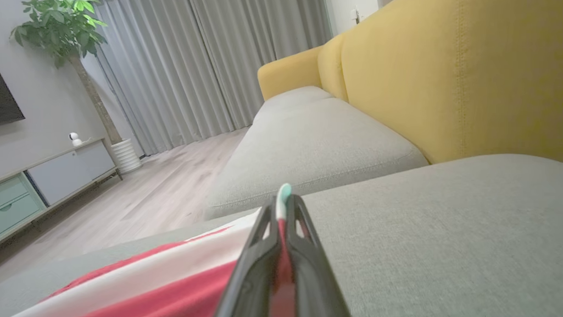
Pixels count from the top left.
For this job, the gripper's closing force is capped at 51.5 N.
Give me the depth of the grey sofa seat at 308,149. [feet]
2.4 ft.
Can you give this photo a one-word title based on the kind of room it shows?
Lounge
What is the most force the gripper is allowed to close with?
51.5 N
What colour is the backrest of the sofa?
Mustard yellow
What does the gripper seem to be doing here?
Picking up a striped cloth
Need depth of the spot at pixel 377,138 from the camera. [feet]
2.3 ft.
